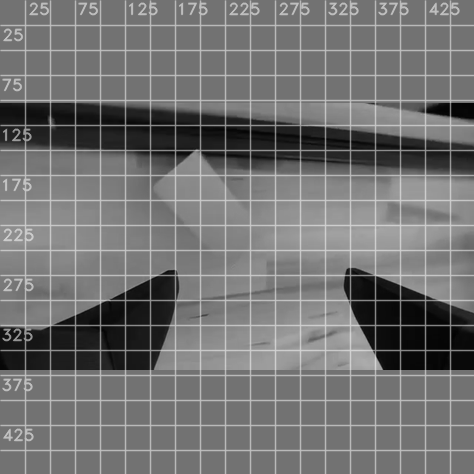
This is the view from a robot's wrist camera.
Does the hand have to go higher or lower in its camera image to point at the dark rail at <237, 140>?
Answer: up
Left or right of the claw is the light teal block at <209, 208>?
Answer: left
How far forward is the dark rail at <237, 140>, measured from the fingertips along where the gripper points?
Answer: 0.060 metres
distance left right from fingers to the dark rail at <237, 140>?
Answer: 0.012 metres left
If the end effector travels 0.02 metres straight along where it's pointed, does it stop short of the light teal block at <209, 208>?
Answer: yes
